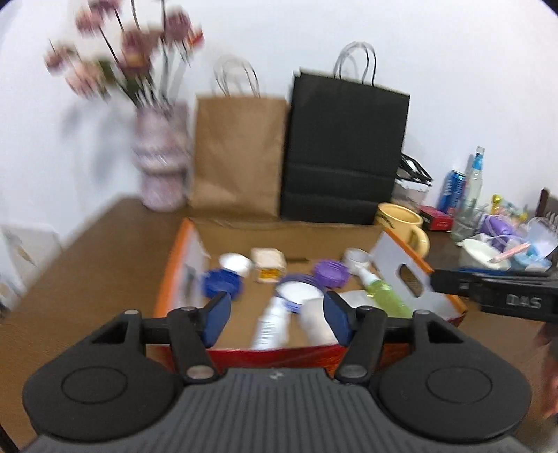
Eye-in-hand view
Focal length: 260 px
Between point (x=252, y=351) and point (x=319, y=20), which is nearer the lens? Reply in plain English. Point (x=252, y=351).
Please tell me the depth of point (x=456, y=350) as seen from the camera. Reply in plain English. The camera is 5.9 cm from point (x=456, y=350).
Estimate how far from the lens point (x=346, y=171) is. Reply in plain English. 53.7 cm, roughly.
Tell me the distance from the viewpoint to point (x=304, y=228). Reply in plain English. I'd say 40.7 cm.
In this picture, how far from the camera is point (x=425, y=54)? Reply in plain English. Maybe 49.7 cm.
